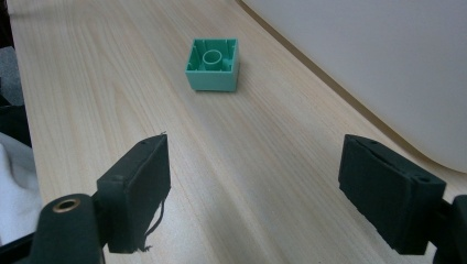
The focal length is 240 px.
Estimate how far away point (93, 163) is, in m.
0.15
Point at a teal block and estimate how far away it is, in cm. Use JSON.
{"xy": [212, 69], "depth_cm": 16.2}
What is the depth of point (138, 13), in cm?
23.0
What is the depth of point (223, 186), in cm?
13.8
